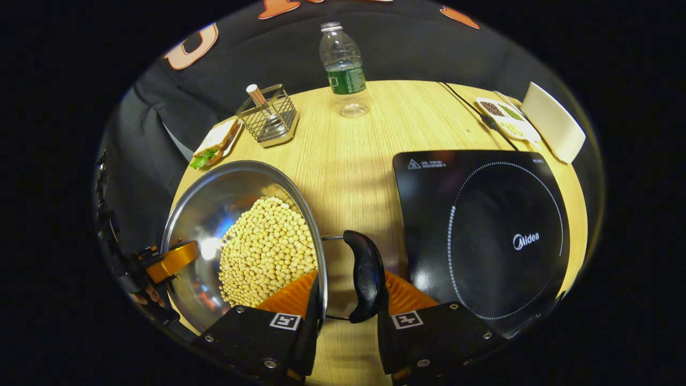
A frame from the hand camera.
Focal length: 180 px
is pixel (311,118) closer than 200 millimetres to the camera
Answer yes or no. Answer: no
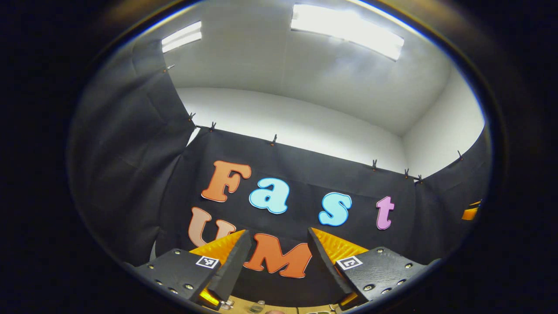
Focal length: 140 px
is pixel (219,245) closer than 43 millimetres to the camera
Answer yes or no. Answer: no
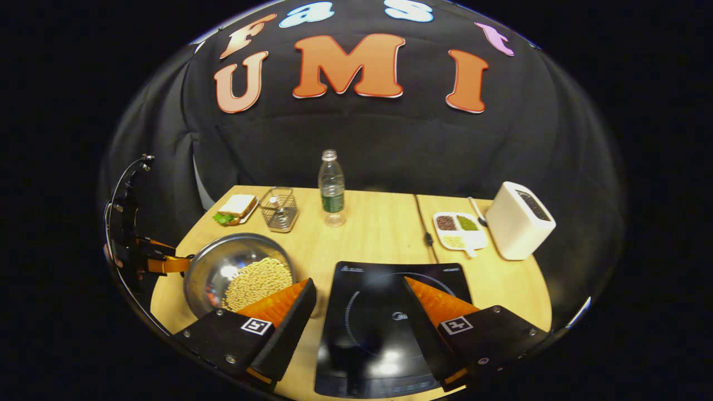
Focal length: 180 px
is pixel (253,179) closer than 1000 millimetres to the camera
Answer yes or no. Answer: yes
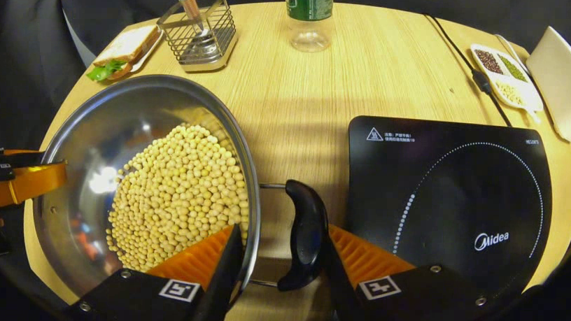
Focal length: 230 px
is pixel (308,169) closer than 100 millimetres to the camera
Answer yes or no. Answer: no
